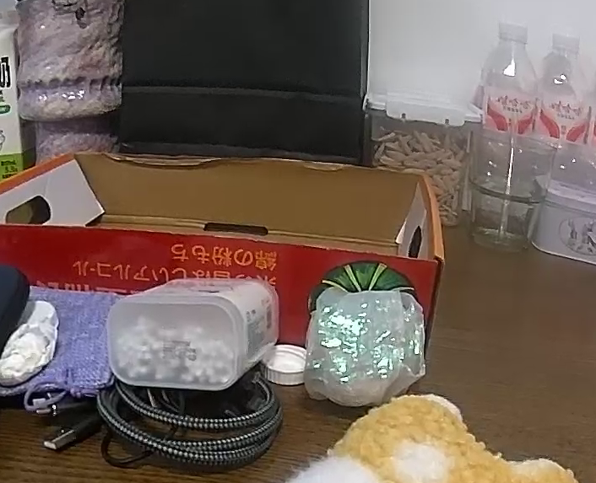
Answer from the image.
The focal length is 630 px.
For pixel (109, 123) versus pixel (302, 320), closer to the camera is pixel (302, 320).
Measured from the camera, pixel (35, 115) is 672 mm away.
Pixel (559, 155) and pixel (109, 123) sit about 505 mm from each other.
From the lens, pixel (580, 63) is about 666 mm away.
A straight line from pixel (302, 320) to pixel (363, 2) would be 377 mm long.
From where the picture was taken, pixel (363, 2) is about 592 mm away.
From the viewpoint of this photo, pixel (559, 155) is 650 mm away.
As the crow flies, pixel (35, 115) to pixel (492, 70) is 512 mm.
